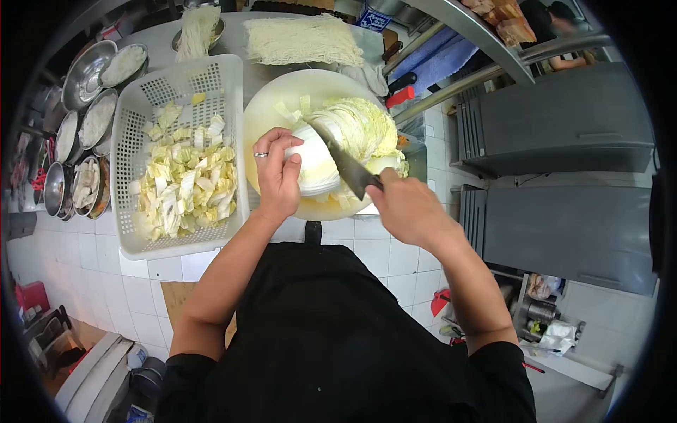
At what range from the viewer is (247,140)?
1.289 feet

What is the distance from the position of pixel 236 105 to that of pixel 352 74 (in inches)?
13.54

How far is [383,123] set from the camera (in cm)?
40.1

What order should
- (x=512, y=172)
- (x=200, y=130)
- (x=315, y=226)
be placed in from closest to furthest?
1. (x=200, y=130)
2. (x=315, y=226)
3. (x=512, y=172)

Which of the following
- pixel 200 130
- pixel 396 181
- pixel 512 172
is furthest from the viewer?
pixel 512 172

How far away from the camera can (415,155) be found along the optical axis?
3.100ft

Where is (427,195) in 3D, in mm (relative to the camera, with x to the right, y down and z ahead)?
(119, -37, 259)

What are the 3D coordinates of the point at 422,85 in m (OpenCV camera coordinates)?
(0.244, -0.385, 0.477)

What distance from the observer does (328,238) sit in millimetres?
1365

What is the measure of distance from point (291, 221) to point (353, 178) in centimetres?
92.0

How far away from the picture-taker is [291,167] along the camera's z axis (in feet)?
0.983

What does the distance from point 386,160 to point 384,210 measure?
23.6 cm

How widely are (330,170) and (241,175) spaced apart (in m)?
0.177

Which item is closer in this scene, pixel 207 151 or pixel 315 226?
pixel 207 151

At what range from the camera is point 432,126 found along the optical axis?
5.115 feet

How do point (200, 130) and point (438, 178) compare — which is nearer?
point (200, 130)

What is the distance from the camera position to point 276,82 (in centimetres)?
39.7

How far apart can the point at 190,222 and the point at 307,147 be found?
315 millimetres

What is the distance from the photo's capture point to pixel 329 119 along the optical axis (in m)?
0.351

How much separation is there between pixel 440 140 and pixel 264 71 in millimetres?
1584

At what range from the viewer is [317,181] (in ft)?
1.141

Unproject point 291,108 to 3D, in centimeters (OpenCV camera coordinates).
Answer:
(-9.3, -24.7, 41.0)

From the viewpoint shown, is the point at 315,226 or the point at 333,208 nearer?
the point at 333,208
